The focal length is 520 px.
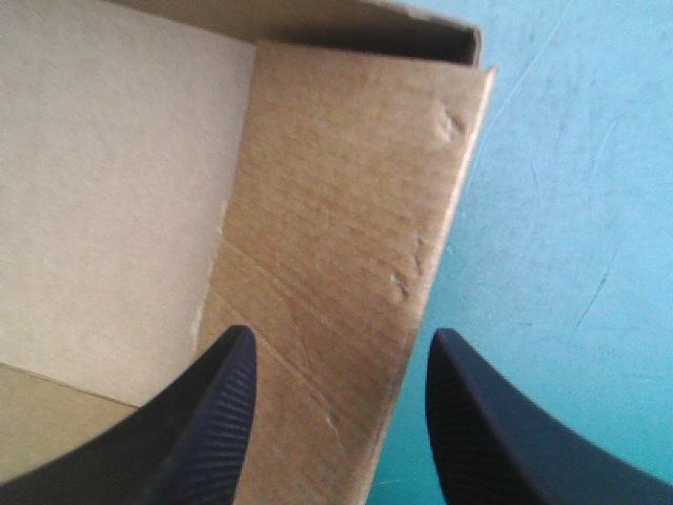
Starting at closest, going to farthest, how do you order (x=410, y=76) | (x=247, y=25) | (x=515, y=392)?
(x=515, y=392) → (x=410, y=76) → (x=247, y=25)

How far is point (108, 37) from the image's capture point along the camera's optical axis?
22.4 centimetres

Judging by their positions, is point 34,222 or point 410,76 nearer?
point 410,76

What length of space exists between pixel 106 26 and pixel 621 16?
0.700ft

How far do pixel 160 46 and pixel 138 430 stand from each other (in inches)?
7.38

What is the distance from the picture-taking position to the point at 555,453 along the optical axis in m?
0.072

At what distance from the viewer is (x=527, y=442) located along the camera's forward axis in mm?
75

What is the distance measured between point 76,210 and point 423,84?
0.598ft

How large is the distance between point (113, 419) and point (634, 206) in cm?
25.0

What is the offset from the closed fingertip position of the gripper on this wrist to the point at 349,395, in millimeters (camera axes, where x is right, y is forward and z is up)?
(2, 18, -13)

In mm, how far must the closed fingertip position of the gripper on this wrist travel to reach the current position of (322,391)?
30

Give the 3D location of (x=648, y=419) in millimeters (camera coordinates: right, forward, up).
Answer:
(141, 236, -86)

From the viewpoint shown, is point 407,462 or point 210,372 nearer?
point 210,372

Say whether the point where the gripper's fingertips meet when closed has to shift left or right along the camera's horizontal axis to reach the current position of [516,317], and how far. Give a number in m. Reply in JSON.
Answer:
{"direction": "right", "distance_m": 0.080}

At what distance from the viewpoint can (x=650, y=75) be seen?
21.4 cm

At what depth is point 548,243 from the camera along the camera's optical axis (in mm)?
228

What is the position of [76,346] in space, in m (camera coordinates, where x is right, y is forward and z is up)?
(-0.123, 0.249, -0.056)

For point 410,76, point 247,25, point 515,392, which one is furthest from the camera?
point 247,25

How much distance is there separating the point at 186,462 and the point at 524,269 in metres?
0.191

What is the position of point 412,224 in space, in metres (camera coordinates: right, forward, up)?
(0.019, 0.126, 0.001)

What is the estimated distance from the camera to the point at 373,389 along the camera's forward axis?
13.4 cm

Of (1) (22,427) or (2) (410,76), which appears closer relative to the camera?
(2) (410,76)

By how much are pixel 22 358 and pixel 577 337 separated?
10.22 inches

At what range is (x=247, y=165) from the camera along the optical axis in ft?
0.611

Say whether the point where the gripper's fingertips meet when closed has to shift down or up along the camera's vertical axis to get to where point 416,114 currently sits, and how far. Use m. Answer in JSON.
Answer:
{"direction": "up", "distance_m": 0.060}

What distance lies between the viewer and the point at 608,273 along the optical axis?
22.9 cm

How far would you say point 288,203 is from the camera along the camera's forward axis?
0.164 m
